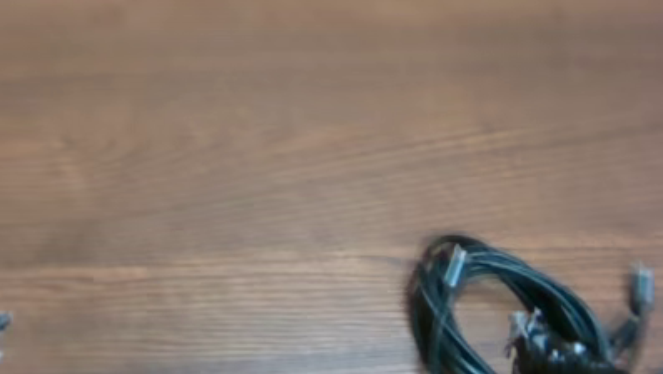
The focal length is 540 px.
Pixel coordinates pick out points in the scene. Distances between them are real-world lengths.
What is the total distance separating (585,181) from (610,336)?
0.14 metres

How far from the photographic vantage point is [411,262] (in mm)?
382

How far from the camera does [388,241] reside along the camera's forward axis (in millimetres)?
392

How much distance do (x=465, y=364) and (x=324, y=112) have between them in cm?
23.5

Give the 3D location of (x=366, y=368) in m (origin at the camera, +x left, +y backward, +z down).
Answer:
(-0.019, -0.327, 0.105)

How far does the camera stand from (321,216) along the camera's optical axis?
397mm

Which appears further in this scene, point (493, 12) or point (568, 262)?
point (493, 12)

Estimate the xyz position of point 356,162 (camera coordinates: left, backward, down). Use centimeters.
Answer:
(-1.8, -43.8, -2.0)

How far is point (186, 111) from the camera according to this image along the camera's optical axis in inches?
17.73

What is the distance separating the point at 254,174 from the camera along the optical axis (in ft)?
1.36

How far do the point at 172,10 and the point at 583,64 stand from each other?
0.43 m

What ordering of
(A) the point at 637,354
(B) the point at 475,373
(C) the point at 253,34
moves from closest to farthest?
(B) the point at 475,373
(A) the point at 637,354
(C) the point at 253,34

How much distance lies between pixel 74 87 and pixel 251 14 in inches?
8.16

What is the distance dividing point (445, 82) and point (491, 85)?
0.04 m

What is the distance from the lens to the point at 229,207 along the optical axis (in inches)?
15.29

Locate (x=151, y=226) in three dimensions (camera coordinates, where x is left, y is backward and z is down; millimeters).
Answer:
(125, -366, 27)

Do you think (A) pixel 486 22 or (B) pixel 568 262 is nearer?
(B) pixel 568 262

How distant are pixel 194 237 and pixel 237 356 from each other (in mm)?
89

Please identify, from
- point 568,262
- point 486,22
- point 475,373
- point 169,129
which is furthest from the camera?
point 486,22

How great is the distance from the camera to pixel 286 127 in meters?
0.45

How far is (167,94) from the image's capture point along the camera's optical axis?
0.46m

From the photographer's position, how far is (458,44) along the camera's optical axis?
1.897 feet
